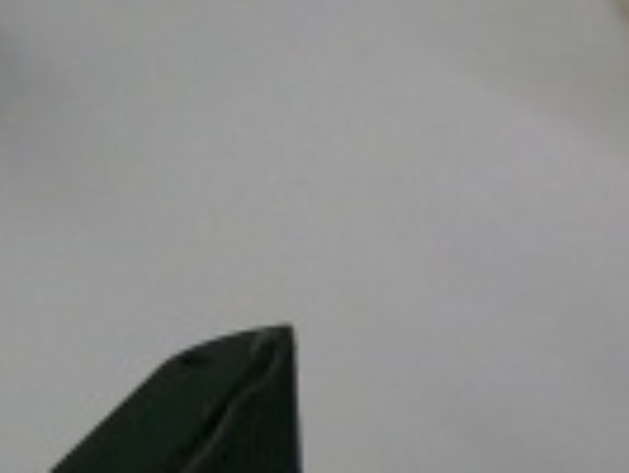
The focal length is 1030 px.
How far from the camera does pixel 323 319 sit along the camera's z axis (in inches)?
9.26

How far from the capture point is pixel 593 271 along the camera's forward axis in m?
0.220

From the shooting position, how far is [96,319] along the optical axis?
0.847ft

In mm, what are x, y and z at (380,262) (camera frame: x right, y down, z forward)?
(16, 6, 242)

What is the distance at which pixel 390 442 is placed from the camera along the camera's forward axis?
0.676 feet

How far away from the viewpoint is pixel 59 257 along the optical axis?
0.916 ft

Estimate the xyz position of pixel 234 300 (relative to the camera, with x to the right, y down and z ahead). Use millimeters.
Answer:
(-17, 15, 249)

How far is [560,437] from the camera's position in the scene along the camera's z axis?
194 millimetres

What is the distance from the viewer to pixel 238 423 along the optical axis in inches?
3.34

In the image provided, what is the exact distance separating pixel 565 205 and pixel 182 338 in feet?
0.304

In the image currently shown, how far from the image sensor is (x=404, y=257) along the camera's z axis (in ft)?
0.791

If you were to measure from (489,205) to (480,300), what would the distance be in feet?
0.096

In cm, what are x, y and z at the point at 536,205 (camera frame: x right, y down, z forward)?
(5.2, -0.7, 23.9)

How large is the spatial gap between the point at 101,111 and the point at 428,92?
97mm

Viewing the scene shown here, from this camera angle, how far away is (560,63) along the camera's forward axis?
0.272 m

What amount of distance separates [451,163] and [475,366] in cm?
6.5
